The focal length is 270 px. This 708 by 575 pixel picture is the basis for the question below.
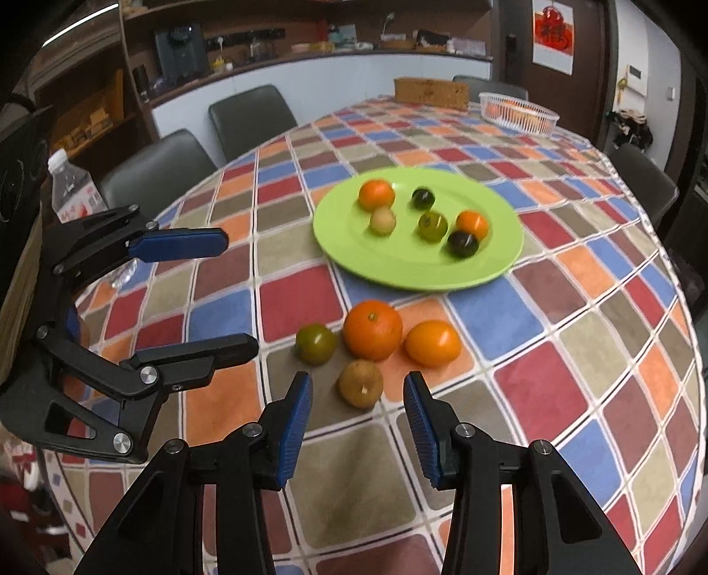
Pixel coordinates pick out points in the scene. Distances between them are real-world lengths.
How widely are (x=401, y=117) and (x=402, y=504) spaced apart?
2.587ft

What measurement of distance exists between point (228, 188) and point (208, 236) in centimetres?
35.7

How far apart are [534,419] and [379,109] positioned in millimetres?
883

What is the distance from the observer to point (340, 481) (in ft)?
0.460

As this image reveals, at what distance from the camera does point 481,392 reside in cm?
16.6

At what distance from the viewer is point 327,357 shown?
18.2cm

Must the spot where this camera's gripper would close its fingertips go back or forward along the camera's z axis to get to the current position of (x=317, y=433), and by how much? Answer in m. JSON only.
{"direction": "forward", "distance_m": 0.032}

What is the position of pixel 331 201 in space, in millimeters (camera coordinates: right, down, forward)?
(-31, -119, 296)

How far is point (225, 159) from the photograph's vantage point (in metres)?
0.924

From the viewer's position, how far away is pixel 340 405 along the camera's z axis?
172 mm

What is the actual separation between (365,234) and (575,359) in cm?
23.1

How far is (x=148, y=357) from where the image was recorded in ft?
0.264

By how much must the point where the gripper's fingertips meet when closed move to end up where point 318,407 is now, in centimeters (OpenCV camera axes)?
(-2.7, 3.2, 4.3)

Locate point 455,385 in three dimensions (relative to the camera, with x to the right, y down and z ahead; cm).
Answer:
(6.6, 5.5, 17.2)

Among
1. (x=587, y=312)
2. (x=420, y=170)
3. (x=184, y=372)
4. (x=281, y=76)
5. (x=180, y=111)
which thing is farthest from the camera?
(x=281, y=76)

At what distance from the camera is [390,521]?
0.122 meters

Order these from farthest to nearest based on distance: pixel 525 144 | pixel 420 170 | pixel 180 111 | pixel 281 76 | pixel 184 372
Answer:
pixel 281 76 → pixel 180 111 → pixel 525 144 → pixel 420 170 → pixel 184 372

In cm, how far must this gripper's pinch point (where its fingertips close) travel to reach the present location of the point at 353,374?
3.3

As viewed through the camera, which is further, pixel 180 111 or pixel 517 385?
pixel 180 111

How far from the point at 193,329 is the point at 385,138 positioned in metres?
0.496

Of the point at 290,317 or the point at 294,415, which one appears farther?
the point at 290,317

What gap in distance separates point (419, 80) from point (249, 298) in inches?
35.93

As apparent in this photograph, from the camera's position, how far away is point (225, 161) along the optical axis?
0.931m

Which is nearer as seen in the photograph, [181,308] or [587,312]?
[587,312]

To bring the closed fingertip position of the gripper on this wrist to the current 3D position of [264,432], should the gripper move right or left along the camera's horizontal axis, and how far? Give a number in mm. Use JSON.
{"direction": "left", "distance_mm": 30}

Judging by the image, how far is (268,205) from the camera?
1.129 ft

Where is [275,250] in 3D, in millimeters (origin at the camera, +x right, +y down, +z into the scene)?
(-88, -58, 277)
